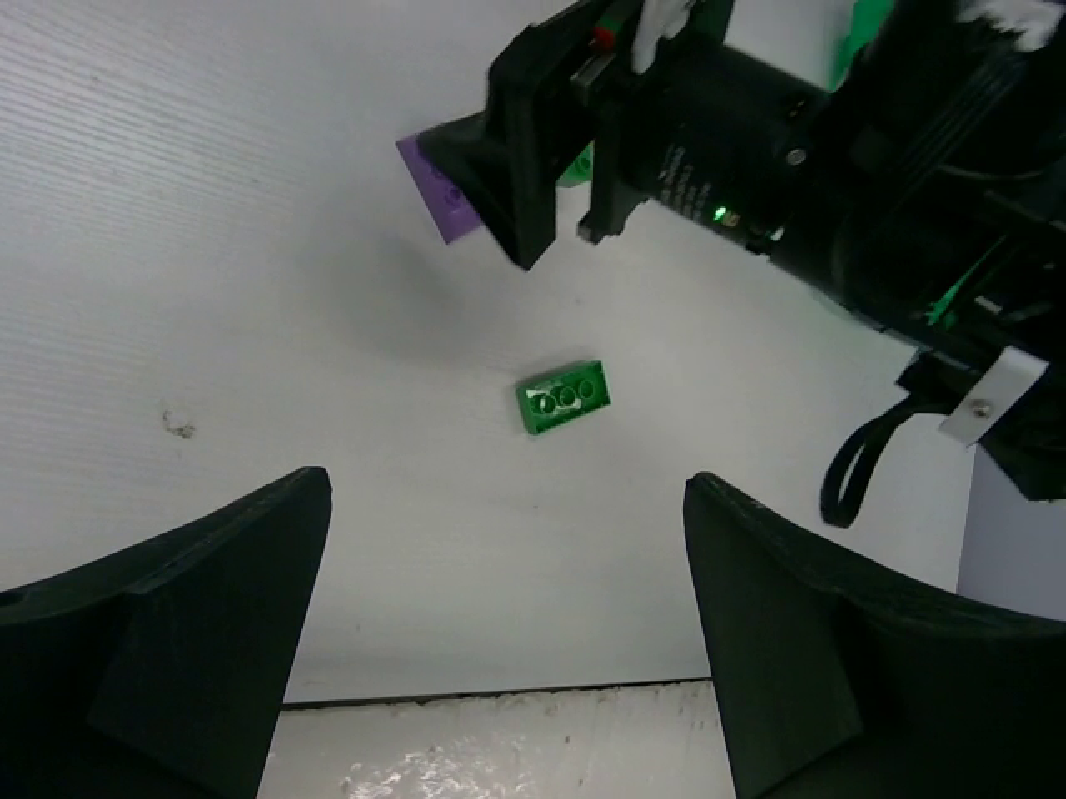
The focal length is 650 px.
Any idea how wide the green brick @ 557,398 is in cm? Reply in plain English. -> Maybe 3.4 centimeters.
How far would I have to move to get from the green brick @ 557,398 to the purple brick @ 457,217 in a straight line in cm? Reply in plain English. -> Around 12.7 centimeters.
